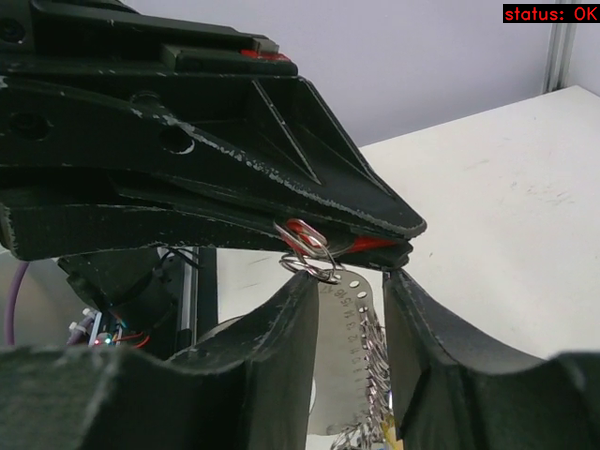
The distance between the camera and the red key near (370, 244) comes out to 14 centimetres.
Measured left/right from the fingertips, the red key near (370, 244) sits 1 centimetre right.
